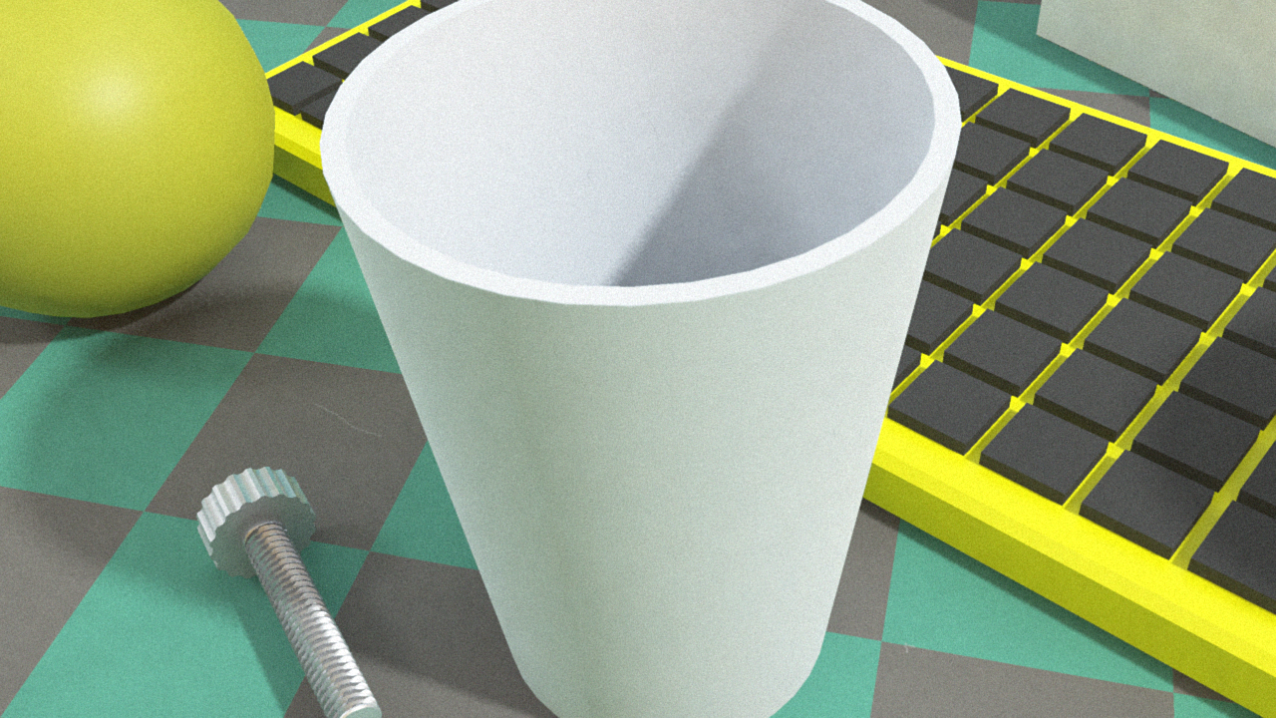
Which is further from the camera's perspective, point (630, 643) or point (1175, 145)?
point (1175, 145)

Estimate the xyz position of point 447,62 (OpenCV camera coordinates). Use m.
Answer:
(-0.027, -0.042, 0.190)

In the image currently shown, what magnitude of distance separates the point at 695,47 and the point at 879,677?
0.106m

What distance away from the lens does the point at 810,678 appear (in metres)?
0.223

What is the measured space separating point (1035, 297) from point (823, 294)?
0.134 metres

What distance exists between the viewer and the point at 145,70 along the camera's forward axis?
26.0 cm

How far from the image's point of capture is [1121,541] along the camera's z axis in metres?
0.223

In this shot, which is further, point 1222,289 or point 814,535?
point 1222,289

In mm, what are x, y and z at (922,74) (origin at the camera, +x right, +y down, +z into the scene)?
(36, -36, 170)

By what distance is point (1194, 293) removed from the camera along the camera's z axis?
0.265m

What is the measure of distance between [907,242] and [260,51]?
0.945 ft

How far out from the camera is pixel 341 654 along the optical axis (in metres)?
0.216

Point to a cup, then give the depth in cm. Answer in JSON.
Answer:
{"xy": [652, 410], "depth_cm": 15.1}

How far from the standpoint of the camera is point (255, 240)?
0.322 meters

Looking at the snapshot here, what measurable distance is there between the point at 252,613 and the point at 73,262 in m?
0.081

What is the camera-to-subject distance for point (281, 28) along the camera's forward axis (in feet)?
1.319

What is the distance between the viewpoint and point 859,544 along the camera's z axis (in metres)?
0.243

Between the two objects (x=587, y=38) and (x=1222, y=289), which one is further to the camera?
(x=1222, y=289)
